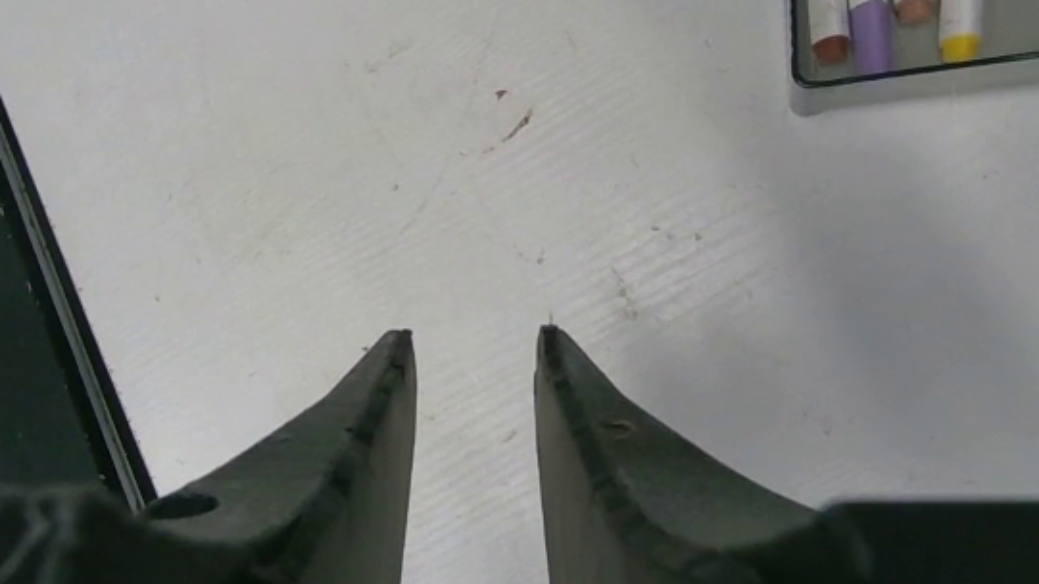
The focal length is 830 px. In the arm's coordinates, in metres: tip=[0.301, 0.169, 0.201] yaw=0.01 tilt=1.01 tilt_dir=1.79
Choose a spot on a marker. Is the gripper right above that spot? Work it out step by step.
Marker: pixel (957, 24)
Where the gripper would land: (625, 338)
Error right in the picture ≈ 0.118 m
Error up in the picture ≈ 0.108 m
Picture right, in the arm's axes = (cos(yaw), sin(yaw)) = (cos(0.01), sin(0.01)) = (1.000, 0.010)
Picture up, in the arm's axes = (-sin(yaw), cos(yaw)) = (-0.010, 1.000)
Move = error right × picture right + error up × picture up = 0.118 × (1.000, 0.010) + 0.108 × (-0.010, 1.000) = (0.117, 0.109) m
Target = tip + move = (0.301, 0.169) + (0.117, 0.109) = (0.418, 0.278) m
Distance to move = √(0.117² + 0.109²) = 0.160 m
Lined up (within 0.02 m)? 0.160 ≥ 0.02, so no
